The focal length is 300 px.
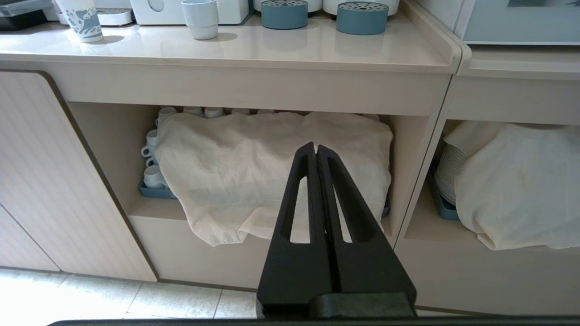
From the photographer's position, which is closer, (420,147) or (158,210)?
(420,147)

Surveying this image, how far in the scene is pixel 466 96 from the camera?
567 millimetres

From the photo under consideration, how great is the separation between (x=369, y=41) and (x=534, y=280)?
88.7 cm

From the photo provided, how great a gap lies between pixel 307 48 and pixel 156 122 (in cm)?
65.8

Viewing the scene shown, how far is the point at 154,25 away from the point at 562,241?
1271 mm

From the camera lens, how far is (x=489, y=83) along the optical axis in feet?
1.789

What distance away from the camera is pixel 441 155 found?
988 millimetres

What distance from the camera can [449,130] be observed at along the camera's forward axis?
844 mm

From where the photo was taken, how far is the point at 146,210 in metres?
0.960

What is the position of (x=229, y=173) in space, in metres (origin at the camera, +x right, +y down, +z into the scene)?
(-0.180, 0.024, 0.896)

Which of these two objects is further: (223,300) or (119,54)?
(223,300)

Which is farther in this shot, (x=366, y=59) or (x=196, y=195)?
(x=196, y=195)

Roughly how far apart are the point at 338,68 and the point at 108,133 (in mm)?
682

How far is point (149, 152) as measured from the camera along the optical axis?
100.2 centimetres

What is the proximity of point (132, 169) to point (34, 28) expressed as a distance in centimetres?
45.4

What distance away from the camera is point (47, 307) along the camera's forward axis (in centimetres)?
114.2

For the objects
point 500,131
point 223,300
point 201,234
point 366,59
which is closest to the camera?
point 366,59

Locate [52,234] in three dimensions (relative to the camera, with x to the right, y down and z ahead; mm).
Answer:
(-859, 253, 1065)

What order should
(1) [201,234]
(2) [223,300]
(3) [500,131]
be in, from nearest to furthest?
(3) [500,131]
(1) [201,234]
(2) [223,300]

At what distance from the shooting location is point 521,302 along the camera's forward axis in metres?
0.976

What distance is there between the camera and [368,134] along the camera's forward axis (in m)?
0.873

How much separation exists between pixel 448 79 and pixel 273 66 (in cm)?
33.4

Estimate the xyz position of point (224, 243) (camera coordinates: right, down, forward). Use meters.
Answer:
(-0.202, 0.247, 0.931)
